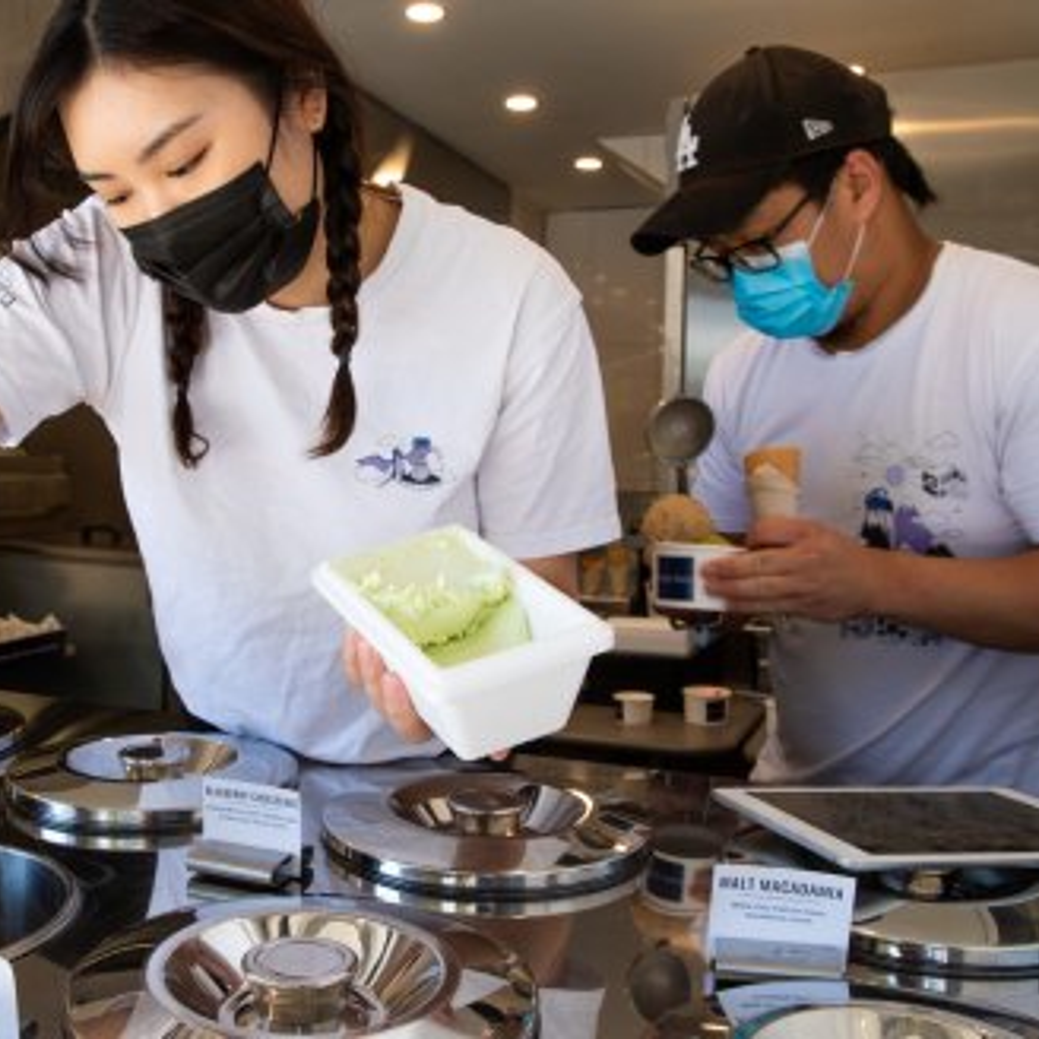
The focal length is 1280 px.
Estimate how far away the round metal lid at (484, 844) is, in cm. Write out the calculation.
Edges: (320, 830), (649, 842)
Real size: about 24.7 cm
Size in pixels = sqrt((649 - 320)^2 + (842 - 830)^2) = 329 px
Distance = focal length * real size / size in pixels = 1280 * 24.7 / 329 = 96.1 cm
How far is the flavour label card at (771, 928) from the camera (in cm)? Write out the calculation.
Edges: (706, 920), (853, 920)
Real size: about 9.2 cm
Size in pixels = 853 - 706 = 147 px
Distance = focal length * real size / size in pixels = 1280 * 9.2 / 147 = 80.1 cm
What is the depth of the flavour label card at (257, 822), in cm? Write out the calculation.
Edges: (200, 806), (302, 824)
Real size: about 7.7 cm
Size in pixels = sqrt((302 - 200)^2 + (824 - 806)^2) = 104 px
Distance = focal length * real size / size in pixels = 1280 * 7.7 / 104 = 94.8 cm
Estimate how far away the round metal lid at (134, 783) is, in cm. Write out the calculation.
Edges: (6, 781), (295, 781)
Real size: about 25.3 cm
Size in pixels = 295 - 6 = 289 px
Distance = focal length * real size / size in pixels = 1280 * 25.3 / 289 = 112.1 cm
